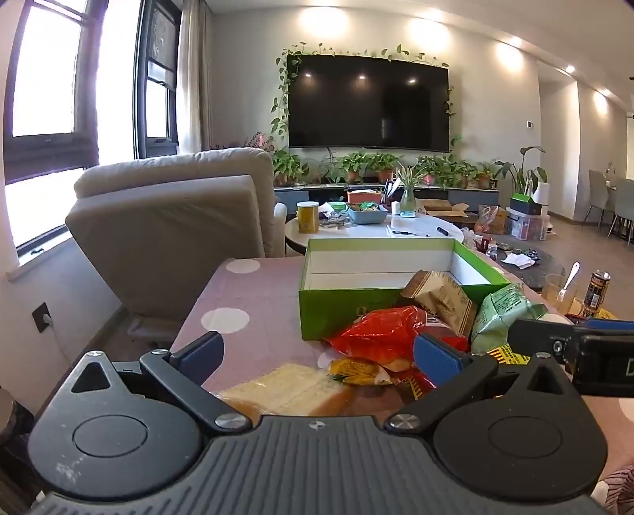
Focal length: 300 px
- Work out which of the spot at (275, 313) and the spot at (336, 46) is closer to the camera.
= spot at (275, 313)
- I'd like to know which is nearer the camera: the spot at (236, 244) or the spot at (524, 85).
= spot at (236, 244)
- Please tell me the depth of the spot at (377, 113) as seen from the camera. (in cm)
= 244
- What's the distance from my viewpoint to the spot at (543, 197) (cm)?
= 243
